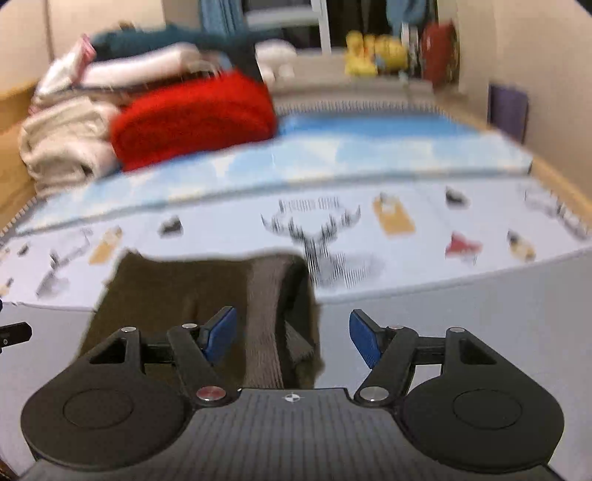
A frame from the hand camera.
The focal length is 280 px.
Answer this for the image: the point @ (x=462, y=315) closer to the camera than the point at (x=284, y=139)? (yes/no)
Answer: yes
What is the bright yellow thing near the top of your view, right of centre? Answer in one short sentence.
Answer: It looks like a yellow plush toy.
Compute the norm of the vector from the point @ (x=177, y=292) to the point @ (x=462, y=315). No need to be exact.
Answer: about 383 millimetres
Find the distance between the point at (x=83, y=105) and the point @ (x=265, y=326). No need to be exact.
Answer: about 1096 millimetres
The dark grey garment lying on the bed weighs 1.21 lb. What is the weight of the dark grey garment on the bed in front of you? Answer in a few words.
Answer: 1.21 lb
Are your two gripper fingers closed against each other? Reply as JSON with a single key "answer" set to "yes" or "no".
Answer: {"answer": "no"}
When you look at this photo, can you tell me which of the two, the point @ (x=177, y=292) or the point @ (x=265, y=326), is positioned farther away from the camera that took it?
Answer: the point @ (x=177, y=292)
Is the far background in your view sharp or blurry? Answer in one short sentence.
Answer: The far background looks blurry.
